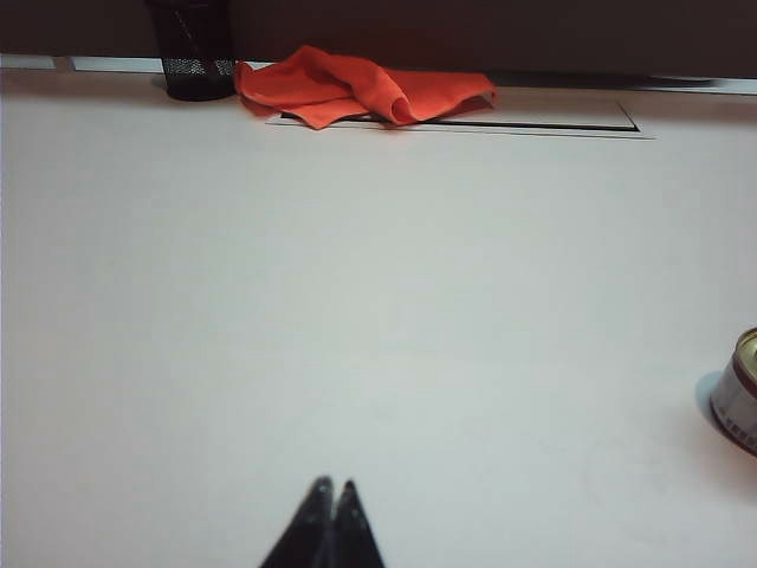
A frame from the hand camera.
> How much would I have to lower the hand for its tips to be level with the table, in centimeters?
About 12.2 cm.
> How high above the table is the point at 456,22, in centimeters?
About 7.3 cm.
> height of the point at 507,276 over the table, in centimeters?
About 0.0 cm.
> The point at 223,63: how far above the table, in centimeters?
About 3.2 cm.
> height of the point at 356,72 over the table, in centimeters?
About 3.3 cm.
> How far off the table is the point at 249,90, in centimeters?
About 1.6 cm.
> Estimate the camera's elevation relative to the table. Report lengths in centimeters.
About 21.0 cm.
